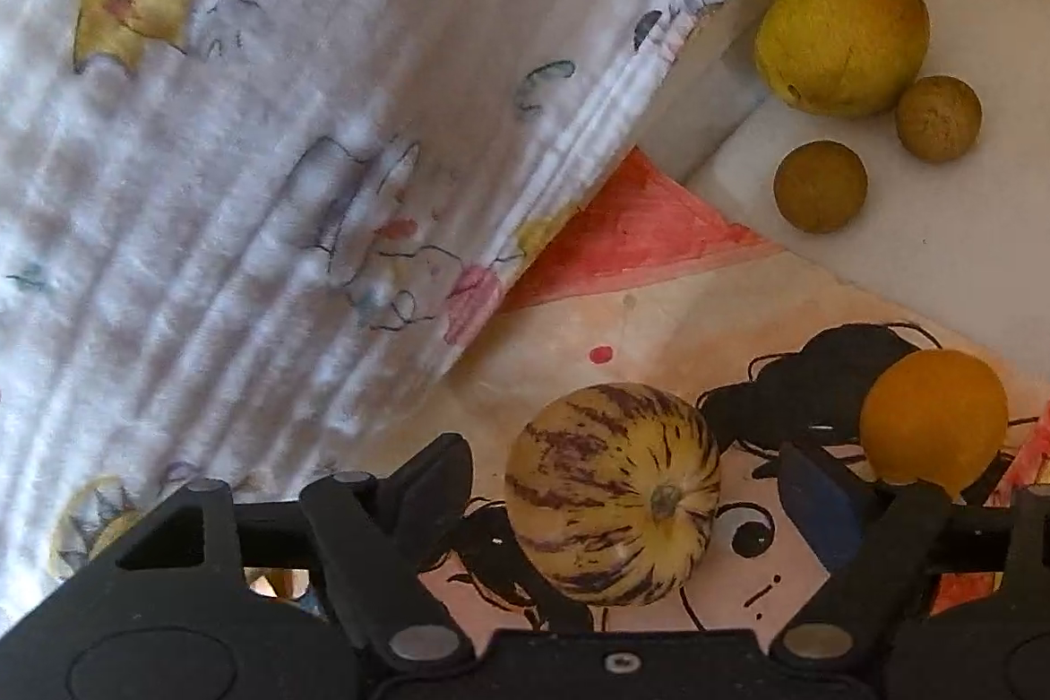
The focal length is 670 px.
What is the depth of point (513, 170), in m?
0.17
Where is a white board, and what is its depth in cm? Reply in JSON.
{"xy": [975, 254], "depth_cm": 16.7}
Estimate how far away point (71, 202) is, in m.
0.09
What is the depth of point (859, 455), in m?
0.15
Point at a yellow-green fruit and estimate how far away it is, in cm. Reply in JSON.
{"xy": [840, 47], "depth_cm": 18.2}
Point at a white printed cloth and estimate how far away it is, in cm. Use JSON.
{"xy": [258, 30], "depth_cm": 10.3}
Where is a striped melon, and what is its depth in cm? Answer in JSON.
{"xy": [616, 496], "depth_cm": 11.8}
